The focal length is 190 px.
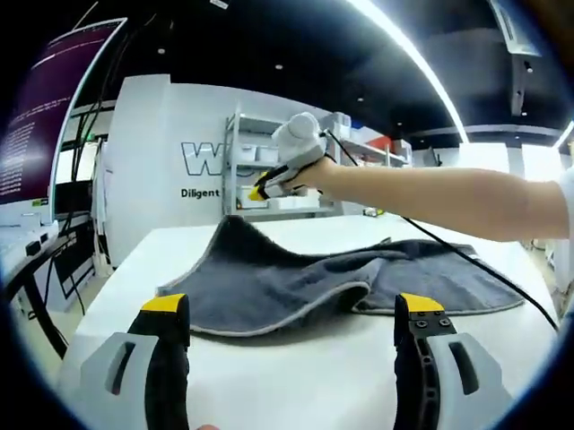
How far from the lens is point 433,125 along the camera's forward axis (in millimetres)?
3384

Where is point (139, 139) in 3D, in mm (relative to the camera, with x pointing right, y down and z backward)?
(-1914, -948, -1705)

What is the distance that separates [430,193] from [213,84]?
304.1cm

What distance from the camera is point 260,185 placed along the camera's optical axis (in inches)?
14.36

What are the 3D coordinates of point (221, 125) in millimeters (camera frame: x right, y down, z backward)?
(-976, -1240, -2349)

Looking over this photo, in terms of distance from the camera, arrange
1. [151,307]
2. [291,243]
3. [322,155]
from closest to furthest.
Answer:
[151,307], [322,155], [291,243]

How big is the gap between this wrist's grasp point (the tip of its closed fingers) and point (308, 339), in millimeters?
99

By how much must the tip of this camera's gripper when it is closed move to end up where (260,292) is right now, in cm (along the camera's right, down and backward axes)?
(-4.1, 6.3, -13.2)

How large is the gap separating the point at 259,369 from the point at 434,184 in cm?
26.2

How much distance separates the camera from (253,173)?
2.684 m

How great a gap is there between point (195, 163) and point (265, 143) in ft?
3.499

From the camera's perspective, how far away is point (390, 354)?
0.131m

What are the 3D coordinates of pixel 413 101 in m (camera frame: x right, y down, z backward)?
(2.342, -2.136, -2.579)

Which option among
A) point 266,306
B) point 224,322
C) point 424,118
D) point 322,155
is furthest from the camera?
point 424,118

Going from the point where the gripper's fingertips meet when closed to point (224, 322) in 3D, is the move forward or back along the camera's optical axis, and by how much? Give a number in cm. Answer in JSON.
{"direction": "forward", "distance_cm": 5.6}

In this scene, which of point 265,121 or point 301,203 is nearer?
point 265,121

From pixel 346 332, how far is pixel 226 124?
2784 millimetres

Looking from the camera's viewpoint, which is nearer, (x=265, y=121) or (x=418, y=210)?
(x=418, y=210)

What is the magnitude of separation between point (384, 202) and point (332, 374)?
0.200 metres

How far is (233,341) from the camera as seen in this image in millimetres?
162

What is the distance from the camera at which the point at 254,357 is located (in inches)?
5.57

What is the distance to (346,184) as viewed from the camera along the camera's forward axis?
249 mm

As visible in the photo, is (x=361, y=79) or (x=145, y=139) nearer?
(x=145, y=139)

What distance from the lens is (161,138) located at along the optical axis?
191.7 centimetres

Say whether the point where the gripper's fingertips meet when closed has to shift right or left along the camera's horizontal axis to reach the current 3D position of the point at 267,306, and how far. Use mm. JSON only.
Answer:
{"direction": "left", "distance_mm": 26}

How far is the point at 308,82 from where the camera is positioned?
2380mm

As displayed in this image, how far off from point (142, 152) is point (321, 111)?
3090 mm
